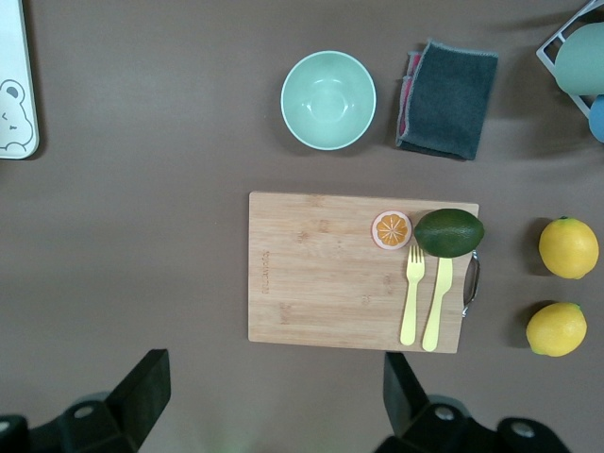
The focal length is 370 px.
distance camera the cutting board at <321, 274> approx. 54.9cm
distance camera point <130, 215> approx. 55.9cm
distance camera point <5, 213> approx. 56.8cm
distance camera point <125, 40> approx. 50.5cm
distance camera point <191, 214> approx. 55.3cm
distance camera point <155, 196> approx. 55.0cm
